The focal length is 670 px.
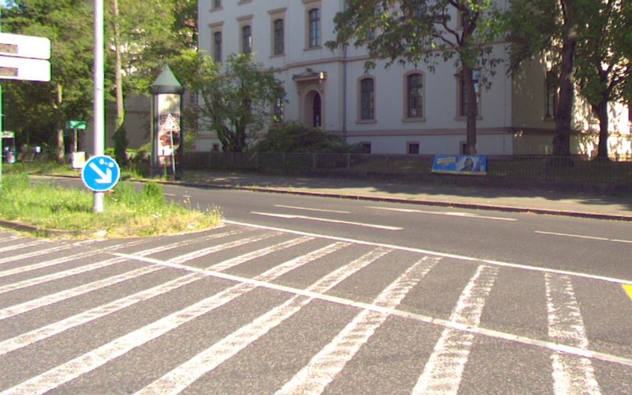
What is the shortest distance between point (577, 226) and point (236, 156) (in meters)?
26.3

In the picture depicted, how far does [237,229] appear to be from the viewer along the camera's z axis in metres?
12.2

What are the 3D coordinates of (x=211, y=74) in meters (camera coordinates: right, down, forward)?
(-5.77, -6.74, 38.28)

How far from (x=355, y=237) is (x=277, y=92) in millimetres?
24910

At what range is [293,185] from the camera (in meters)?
28.6

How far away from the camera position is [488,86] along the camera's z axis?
96.4 ft

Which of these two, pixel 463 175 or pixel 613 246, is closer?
pixel 613 246

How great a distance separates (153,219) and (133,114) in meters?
51.8

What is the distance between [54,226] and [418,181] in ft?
51.6

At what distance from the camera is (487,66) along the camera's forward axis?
2929cm

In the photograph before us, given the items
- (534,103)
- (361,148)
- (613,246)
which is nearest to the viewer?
(613,246)

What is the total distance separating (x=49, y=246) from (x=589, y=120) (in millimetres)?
29129

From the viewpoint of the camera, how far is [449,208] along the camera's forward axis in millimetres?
18227

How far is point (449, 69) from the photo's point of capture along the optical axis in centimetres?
3108

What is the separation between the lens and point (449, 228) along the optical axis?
12744mm

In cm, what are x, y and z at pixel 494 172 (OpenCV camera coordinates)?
(684, -91, 2486)

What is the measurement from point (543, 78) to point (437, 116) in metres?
5.39

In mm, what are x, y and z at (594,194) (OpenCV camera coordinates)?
(8279, -41, 18969)

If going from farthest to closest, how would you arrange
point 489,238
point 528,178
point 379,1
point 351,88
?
point 351,88 → point 528,178 → point 379,1 → point 489,238

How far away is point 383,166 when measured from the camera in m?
30.2

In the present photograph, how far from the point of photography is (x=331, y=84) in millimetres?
36916

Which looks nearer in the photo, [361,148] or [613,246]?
[613,246]

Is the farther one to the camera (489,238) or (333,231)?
(333,231)
